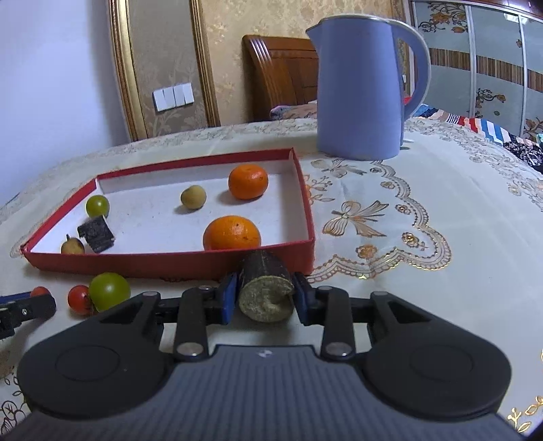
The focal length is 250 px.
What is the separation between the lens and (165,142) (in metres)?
0.60

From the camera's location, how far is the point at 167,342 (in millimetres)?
133

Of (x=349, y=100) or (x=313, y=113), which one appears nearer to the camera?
(x=349, y=100)

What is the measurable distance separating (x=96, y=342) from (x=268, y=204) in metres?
0.24

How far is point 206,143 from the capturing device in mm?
522

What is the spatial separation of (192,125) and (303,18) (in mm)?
1038

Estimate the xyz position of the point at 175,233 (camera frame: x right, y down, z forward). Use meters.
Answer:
(-0.091, 0.019, 0.249)

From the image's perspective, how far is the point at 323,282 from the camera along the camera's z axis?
17.9cm

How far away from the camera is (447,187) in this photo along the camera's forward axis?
0.889ft

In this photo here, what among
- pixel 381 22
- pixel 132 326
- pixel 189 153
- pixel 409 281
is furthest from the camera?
pixel 189 153

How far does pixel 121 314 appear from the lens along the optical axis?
2.86 inches

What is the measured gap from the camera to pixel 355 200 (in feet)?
0.88

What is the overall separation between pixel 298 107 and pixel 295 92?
146mm

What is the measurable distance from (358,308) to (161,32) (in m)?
1.16

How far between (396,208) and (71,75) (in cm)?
117.1

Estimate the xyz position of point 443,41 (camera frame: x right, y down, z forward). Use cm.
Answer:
(232.3, -224.8, 206.5)

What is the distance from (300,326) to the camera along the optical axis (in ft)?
0.48

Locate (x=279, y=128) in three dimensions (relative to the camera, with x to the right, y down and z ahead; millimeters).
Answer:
(35, -202, 570)

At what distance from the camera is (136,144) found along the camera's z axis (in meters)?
0.65

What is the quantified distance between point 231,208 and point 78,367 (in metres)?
0.24

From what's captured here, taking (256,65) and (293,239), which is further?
(256,65)

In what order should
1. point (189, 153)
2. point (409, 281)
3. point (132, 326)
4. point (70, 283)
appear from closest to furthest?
point (132, 326), point (409, 281), point (70, 283), point (189, 153)

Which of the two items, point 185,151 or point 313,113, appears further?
point 313,113
